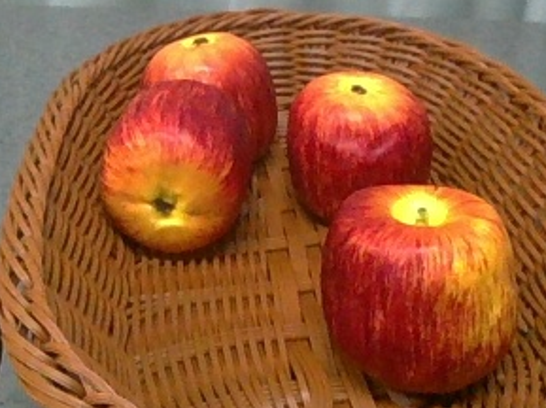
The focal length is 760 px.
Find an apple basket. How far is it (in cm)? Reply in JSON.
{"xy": [191, 371], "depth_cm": 27.7}
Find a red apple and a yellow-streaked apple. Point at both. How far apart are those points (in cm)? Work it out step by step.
Red apple: at (418, 293), depth ≈ 23.7 cm
Yellow-streaked apple: at (180, 148), depth ≈ 30.6 cm
Offset in the image plane ≈ 9.2 cm
Depth offset = 30.6 - 23.7 = 6.9 cm
Straight-line distance = sqrt(offset in the image plane^2 + depth offset^2) = sqrt(9.2^2 + 6.9^2) = 11.5 cm
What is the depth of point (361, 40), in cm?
44.9
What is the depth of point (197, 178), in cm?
30.9
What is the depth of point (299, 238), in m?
0.357
